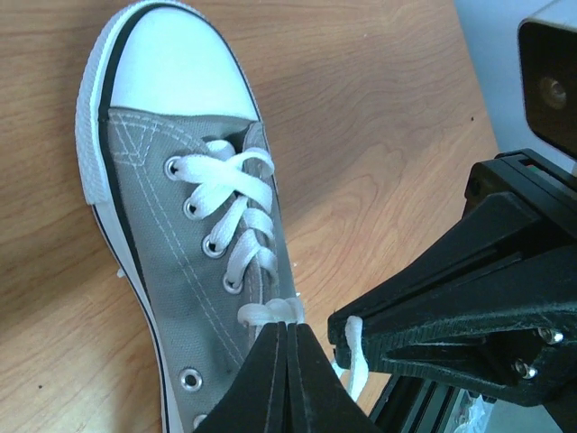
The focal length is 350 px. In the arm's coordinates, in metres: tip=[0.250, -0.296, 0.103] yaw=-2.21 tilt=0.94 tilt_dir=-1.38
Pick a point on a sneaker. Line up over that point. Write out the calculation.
Sneaker: pixel (177, 167)
Spot straight below the gripper: (199, 330)
Error right in the image ≈ -0.015 m
Error up in the image ≈ 0.059 m
Image right, in the arm's axes = (cos(yaw), sin(yaw)) = (cos(-2.21), sin(-2.21)) = (-0.597, -0.803)
Image up, in the arm's axes = (-sin(yaw), cos(yaw)) = (0.803, -0.597)
Move = error right × image right + error up × image up = -0.015 × (-0.597, -0.803) + 0.059 × (0.803, -0.597) = (0.056, -0.023) m
Goal = tip + move = (0.250, -0.296) + (0.056, -0.023) = (0.306, -0.319) m
Length of the move = √(0.056² + (-0.023)²) = 0.061 m
Lined up to begin with (within 0.02 m)? 0.061 ≥ 0.02, so no
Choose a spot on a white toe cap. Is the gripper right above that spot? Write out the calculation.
White toe cap: pixel (177, 69)
Spot straight below the gripper: (199, 330)
Error right in the image ≈ -0.016 m
Error up in the image ≈ 0.100 m
Image right, in the arm's axes = (cos(yaw), sin(yaw)) = (cos(-2.21), sin(-2.21)) = (-0.597, -0.803)
Image up, in the arm's axes = (-sin(yaw), cos(yaw)) = (0.803, -0.597)
Move = error right × image right + error up × image up = -0.016 × (-0.597, -0.803) + 0.100 × (0.803, -0.597) = (0.090, -0.047) m
Goal = tip + move = (0.250, -0.296) + (0.090, -0.047) = (0.340, -0.343) m
Length of the move = √(0.090² + (-0.047)²) = 0.102 m
Lined up (within 0.02 m)? 0.102 ≥ 0.02, so no
